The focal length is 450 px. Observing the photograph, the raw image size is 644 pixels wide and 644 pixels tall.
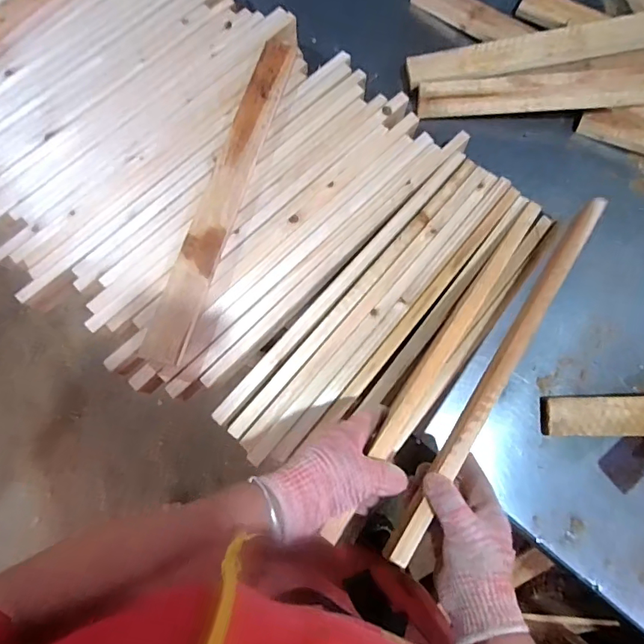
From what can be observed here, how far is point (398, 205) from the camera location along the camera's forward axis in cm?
63.2

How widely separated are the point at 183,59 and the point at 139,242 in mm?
308

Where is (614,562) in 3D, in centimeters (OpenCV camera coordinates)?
(37.5, 30.8, 58.2)

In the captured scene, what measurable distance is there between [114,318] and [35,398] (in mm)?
1027

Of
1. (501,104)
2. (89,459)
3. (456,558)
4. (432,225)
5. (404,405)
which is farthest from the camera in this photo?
(89,459)

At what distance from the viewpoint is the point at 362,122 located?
666mm

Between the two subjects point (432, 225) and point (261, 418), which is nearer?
point (261, 418)

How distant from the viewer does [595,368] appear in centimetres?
64.1

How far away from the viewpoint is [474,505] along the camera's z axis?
18.04 inches

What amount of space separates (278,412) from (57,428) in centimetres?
110.1

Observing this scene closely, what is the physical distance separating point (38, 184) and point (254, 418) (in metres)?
0.45

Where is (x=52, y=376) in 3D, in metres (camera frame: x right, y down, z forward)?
(-0.812, 0.163, 1.369)

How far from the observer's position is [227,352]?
0.57 meters

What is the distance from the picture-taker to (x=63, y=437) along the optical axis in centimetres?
134.6

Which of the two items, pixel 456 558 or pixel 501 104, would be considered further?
pixel 501 104

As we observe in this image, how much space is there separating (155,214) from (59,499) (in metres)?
1.10

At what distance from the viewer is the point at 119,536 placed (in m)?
0.37

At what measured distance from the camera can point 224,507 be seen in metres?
0.38

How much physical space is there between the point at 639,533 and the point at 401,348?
0.39 m

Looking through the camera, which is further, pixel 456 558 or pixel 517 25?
pixel 517 25

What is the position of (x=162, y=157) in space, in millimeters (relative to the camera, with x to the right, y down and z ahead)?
(-227, -233, 643)

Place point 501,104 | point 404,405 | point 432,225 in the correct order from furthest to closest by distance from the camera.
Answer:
point 501,104 → point 432,225 → point 404,405

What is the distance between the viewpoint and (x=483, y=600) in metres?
0.39
